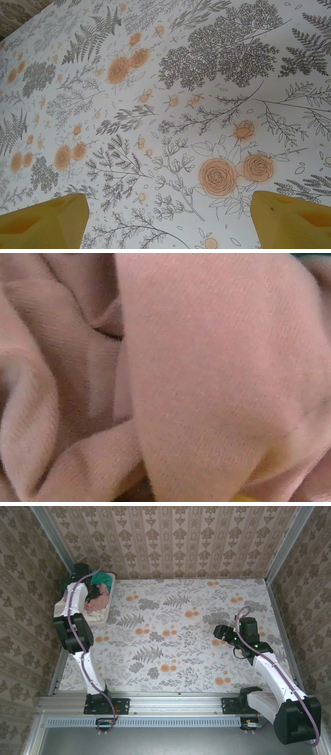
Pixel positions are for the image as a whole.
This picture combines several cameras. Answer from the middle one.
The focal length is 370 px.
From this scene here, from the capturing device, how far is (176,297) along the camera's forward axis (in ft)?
0.238

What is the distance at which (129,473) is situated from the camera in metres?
0.079

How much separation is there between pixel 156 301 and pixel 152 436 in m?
0.026

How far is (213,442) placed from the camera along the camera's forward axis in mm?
74

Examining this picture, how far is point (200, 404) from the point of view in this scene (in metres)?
0.073

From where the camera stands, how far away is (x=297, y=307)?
76mm

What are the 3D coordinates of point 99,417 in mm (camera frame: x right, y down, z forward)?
(-15, 9, 89)

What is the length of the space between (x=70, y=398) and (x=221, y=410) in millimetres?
36

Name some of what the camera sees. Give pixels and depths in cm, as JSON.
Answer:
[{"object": "dusty-pink tee", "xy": [203, 380], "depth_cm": 7.2}]

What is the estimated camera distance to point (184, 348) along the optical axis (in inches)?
2.86

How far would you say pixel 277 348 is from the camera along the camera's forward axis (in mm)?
74

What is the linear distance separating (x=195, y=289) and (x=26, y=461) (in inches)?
1.87

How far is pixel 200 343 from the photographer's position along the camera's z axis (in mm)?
72

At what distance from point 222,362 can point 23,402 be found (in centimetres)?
4.0

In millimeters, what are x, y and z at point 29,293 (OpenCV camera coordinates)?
(-31, -19, 86)
